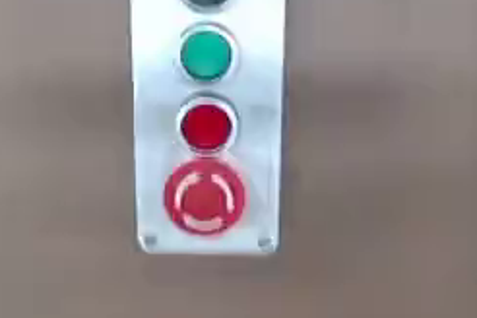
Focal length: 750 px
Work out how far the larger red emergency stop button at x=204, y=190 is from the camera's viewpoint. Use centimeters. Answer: 35.1
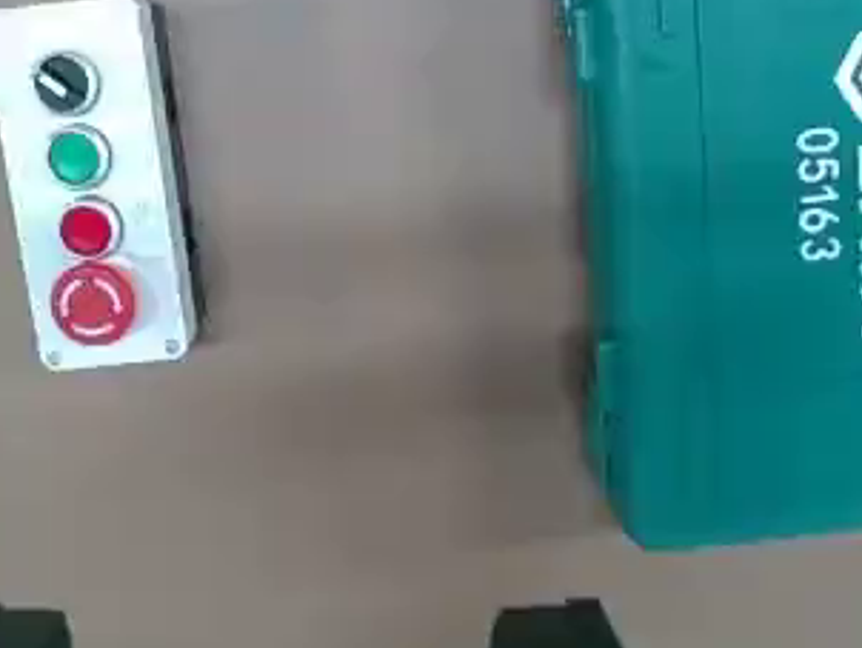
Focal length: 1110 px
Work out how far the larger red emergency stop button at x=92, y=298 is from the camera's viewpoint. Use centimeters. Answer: 49.8
